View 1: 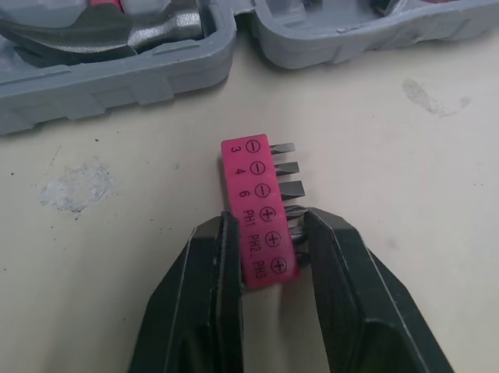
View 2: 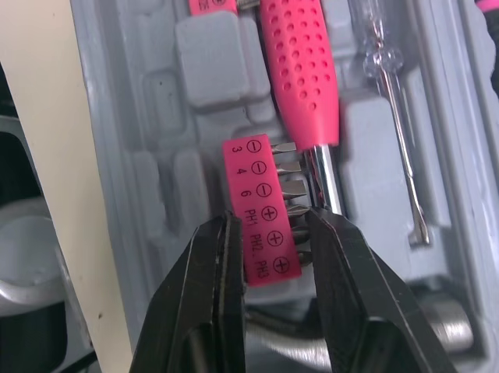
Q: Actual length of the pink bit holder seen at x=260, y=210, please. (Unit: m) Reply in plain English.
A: Around 0.046 metres long.
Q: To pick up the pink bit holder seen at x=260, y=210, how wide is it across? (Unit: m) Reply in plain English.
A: About 0.015 metres.
